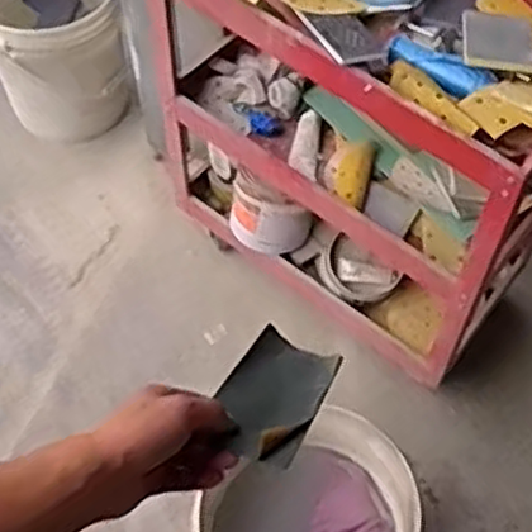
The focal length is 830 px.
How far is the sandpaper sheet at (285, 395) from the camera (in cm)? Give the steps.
Endpoints: (298, 347), (236, 457)
Physical size ≈ 9.9 cm
Size in pixels = √((298 - 236)² + (457 - 347)²) = 126 px
Distance from the camera = focal length · physical size / size in pixels = 830 · 9.9 / 126 = 65.2 cm
